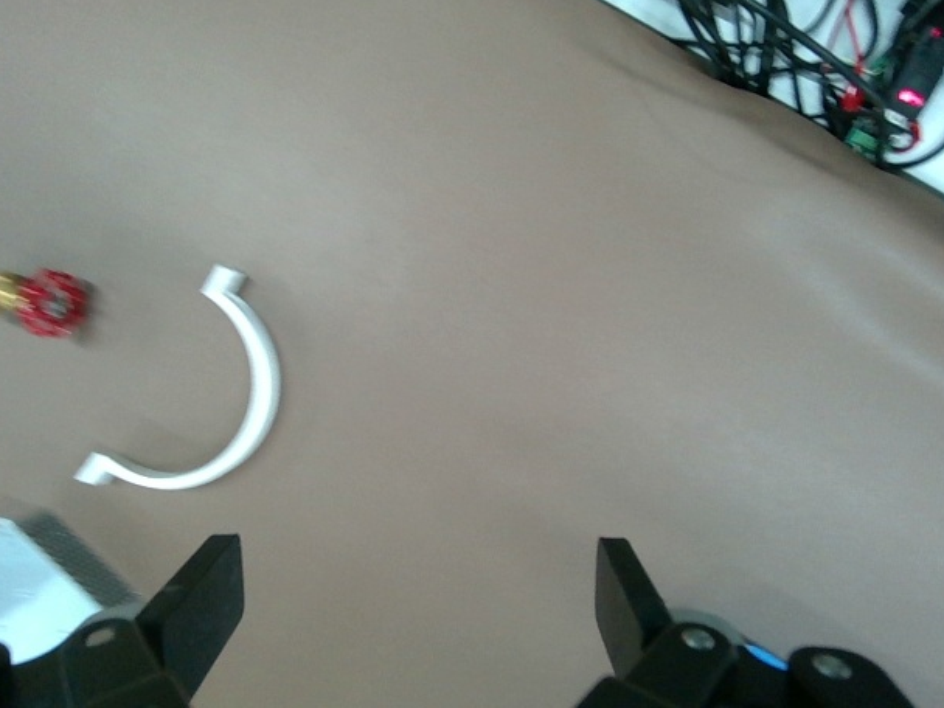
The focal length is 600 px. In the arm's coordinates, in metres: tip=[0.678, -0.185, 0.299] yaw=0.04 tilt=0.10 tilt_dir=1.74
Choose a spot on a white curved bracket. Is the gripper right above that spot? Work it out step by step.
White curved bracket: at (222, 288)
Going straight down, the gripper lands at: (450, 428)
Error right in the image: about -0.167 m
Error up in the image: about 0.110 m
Image right, in the arm's axes = (cos(yaw), sin(yaw)) = (cos(0.04), sin(0.04)) = (0.999, 0.040)
Image up, in the arm's axes = (-sin(yaw), cos(yaw)) = (-0.040, 0.999)
Move = error right * image right + error up * image up = -0.167 * (0.999, 0.040) + 0.110 * (-0.040, 0.999) = (-0.171, 0.103) m
Goal = tip + move = (0.678, -0.185) + (-0.171, 0.103) = (0.507, -0.082) m
Length of the move = sqrt((-0.171)^2 + 0.103^2) = 0.200 m
Lined up (within 0.02 m)? 0.200 >= 0.02, so no
